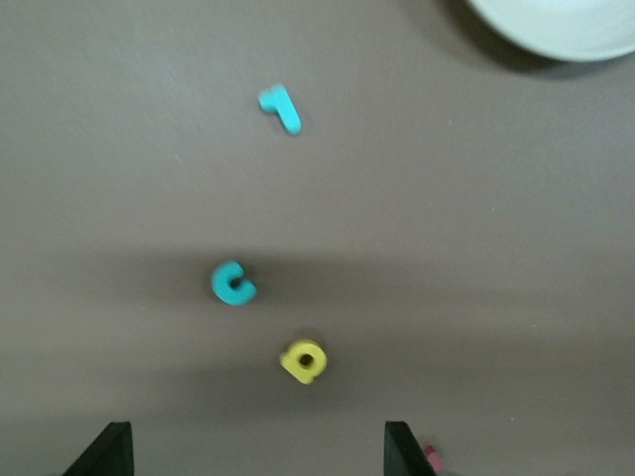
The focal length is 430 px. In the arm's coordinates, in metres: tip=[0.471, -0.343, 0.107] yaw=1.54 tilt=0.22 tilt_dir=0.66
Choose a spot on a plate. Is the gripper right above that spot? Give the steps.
Plate: pixel (561, 29)
Going straight down, the gripper lands at: (245, 322)
Offset right in the image ≈ 0.191 m
Offset up in the image ≈ 0.172 m
Image right, in the arm's axes = (cos(yaw), sin(yaw)) = (cos(1.54), sin(1.54)) = (0.031, 1.000)
Image up, in the arm's axes = (-sin(yaw), cos(yaw)) = (-1.000, 0.031)
Move = offset right * image right + offset up * image up = 0.191 * (0.031, 1.000) + 0.172 * (-1.000, 0.031) = (-0.166, 0.196) m
Target = tip + move = (0.471, -0.343) + (-0.166, 0.196) = (0.305, -0.147) m
Distance to move = sqrt((-0.166)^2 + 0.196^2) = 0.257 m
Lined up (within 0.02 m)? 0.257 >= 0.02, so no
